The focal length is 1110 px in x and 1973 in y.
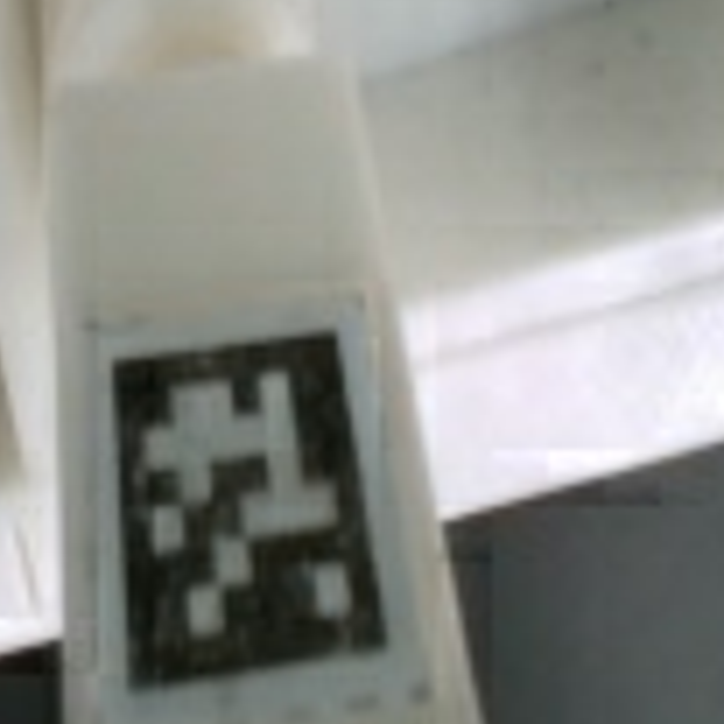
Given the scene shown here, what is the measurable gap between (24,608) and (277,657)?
8.8 centimetres

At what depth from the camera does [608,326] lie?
0.153 m

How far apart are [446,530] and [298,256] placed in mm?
123

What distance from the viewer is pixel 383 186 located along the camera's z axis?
15.1cm

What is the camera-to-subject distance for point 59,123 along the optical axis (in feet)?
0.326

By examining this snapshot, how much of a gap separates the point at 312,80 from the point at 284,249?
0.016 meters

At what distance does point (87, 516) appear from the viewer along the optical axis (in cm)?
7.6

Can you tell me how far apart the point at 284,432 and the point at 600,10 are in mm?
95

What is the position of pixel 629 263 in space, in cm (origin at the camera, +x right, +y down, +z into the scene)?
(3.4, -0.7, 14.9)

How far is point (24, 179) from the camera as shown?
0.124 meters

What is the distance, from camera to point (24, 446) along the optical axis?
14.0cm

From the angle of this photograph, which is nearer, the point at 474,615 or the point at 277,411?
the point at 277,411

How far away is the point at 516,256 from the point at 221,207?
56mm

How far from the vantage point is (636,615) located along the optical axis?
24.4 centimetres

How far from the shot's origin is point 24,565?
148 mm

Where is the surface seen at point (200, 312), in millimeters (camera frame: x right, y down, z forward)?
(-13, -2, 90)

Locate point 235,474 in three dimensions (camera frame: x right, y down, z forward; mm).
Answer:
(-9, 5, 79)

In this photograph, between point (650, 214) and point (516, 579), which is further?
point (516, 579)

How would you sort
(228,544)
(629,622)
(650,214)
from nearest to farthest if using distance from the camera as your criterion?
(228,544) < (650,214) < (629,622)

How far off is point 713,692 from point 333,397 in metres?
0.203

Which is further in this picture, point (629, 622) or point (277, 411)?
point (629, 622)

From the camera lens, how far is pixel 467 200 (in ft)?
0.492

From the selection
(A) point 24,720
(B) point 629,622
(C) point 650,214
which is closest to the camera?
(C) point 650,214
